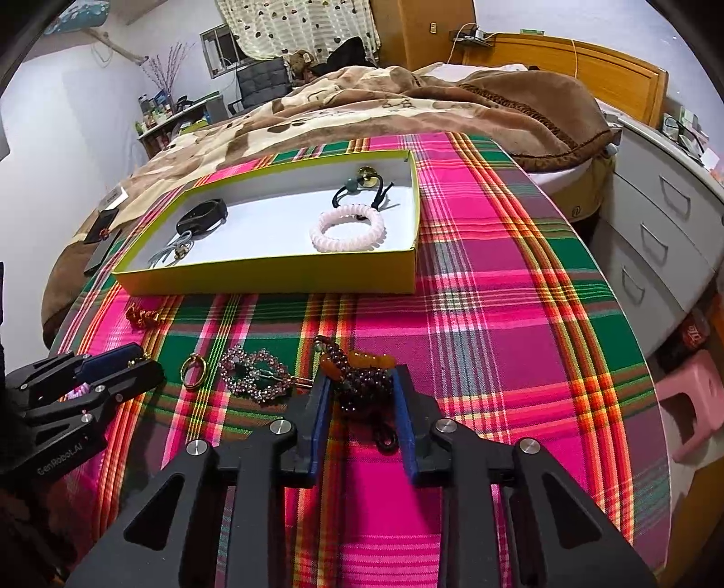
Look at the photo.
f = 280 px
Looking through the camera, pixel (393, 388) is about 4.3in away.
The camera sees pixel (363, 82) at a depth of 37.4in.
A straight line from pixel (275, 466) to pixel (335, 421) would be 2.4in long.
